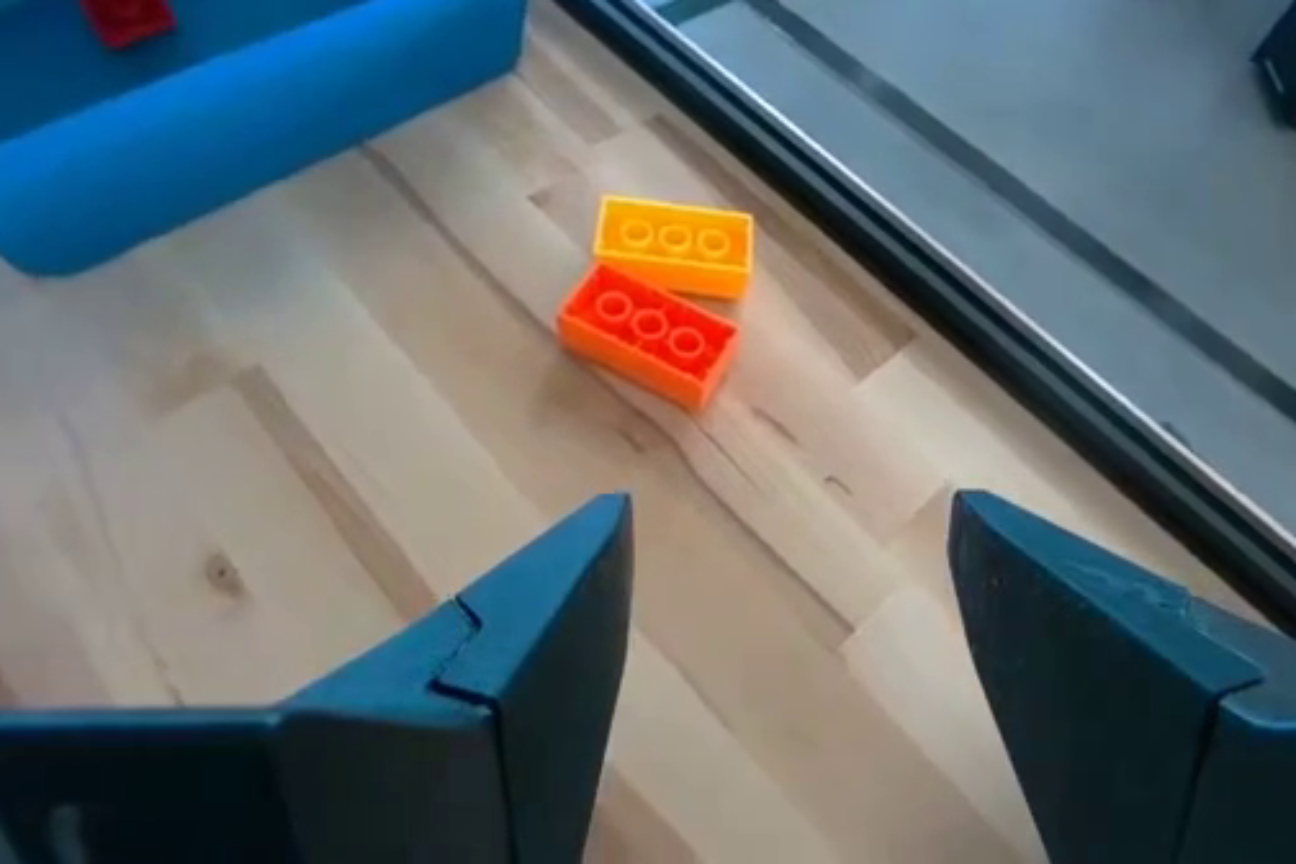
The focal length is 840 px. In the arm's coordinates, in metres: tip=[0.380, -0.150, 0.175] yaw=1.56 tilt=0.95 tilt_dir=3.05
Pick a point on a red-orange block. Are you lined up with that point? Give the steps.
Red-orange block: at (626, 325)
Spot straight below the gripper: (702, 776)
Offset right in the picture ≈ -0.036 m
Offset up in the picture ≈ 0.159 m
Picture right, in the arm's axes = (cos(yaw), sin(yaw)) = (cos(1.56), sin(1.56)) = (0.011, 1.000)
Picture up, in the arm's axes = (-sin(yaw), cos(yaw)) = (-1.000, 0.011)
Move = offset right · picture right + offset up · picture up = -0.036 · (0.011, 1.000) + 0.159 · (-1.000, 0.011) = (-0.159, -0.034) m
New position = tip + move = (0.380, -0.150) + (-0.159, -0.034) = (0.221, -0.184) m
Distance to move = √((-0.159)² + (-0.034)²) = 0.163 m
Lined up (within 0.02 m)? 0.163 ≥ 0.02, so no
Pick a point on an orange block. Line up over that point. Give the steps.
Orange block: at (682, 245)
Spot straight below the gripper: (702, 776)
Offset right in the picture ≈ -0.015 m
Offset up in the picture ≈ 0.199 m
Picture right, in the arm's axes = (cos(yaw), sin(yaw)) = (cos(1.56), sin(1.56)) = (0.011, 1.000)
Picture up, in the arm's axes = (-sin(yaw), cos(yaw)) = (-1.000, 0.011)
Move = offset right · picture right + offset up · picture up = -0.015 · (0.011, 1.000) + 0.199 · (-1.000, 0.011) = (-0.199, -0.013) m
New position = tip + move = (0.380, -0.150) + (-0.199, -0.013) = (0.181, -0.163) m
Distance to move = √((-0.199)² + (-0.013)²) = 0.199 m
Lined up already (within 0.02 m)? 0.199 ≥ 0.02, so no
